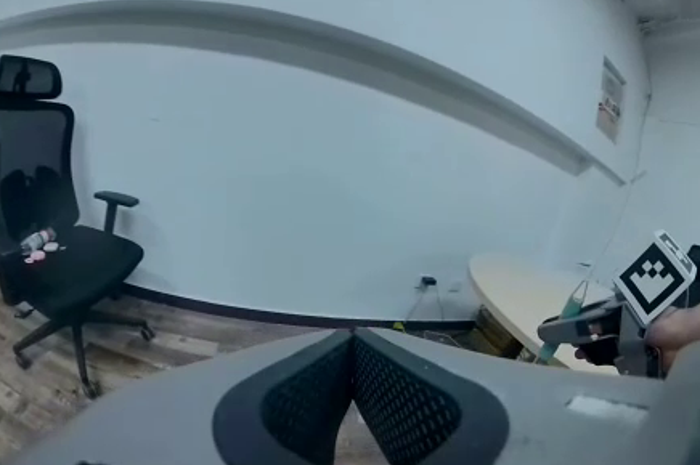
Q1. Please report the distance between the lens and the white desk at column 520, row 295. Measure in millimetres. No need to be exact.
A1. 624 mm

